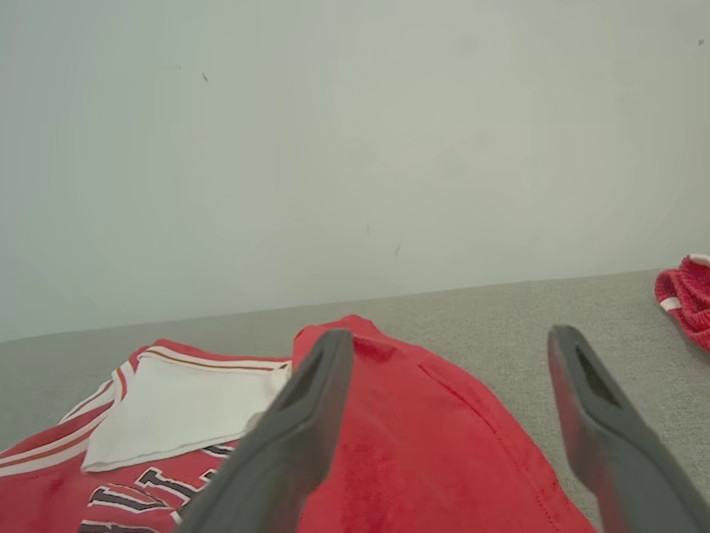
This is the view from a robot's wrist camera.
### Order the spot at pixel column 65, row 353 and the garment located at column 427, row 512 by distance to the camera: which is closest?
the garment located at column 427, row 512

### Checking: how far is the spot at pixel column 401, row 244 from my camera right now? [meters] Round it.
0.66 meters

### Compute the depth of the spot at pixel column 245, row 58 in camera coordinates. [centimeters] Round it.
64 centimeters

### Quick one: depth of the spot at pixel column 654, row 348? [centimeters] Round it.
30 centimeters

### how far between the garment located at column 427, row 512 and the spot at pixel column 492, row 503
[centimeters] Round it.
3 centimeters

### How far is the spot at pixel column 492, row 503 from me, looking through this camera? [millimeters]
223 millimeters

